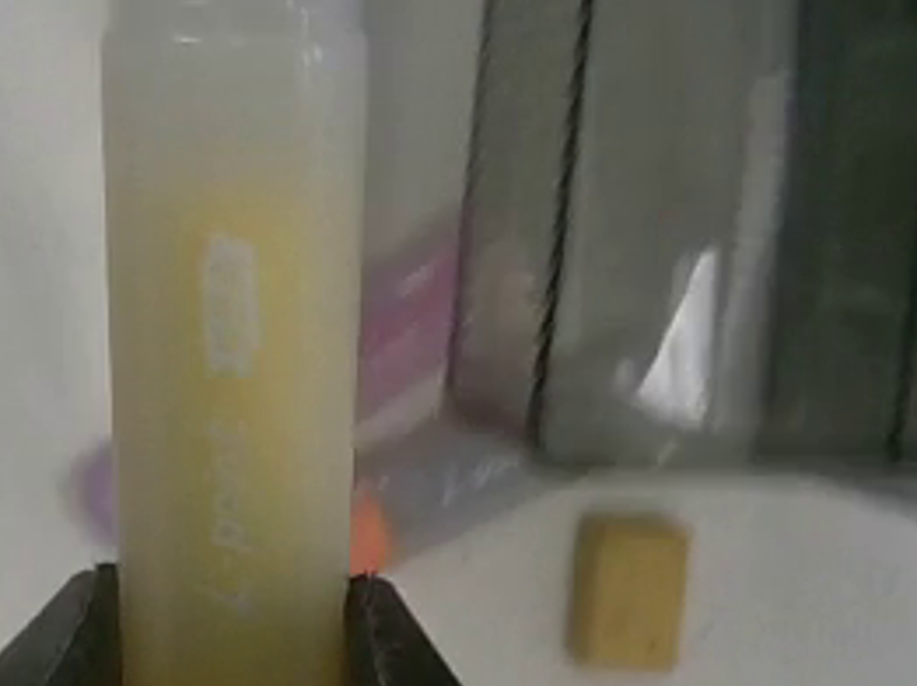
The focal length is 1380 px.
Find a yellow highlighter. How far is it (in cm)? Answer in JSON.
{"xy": [229, 75], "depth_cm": 12.7}
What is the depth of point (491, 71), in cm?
29.0
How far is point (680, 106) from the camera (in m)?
0.298
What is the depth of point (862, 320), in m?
0.271
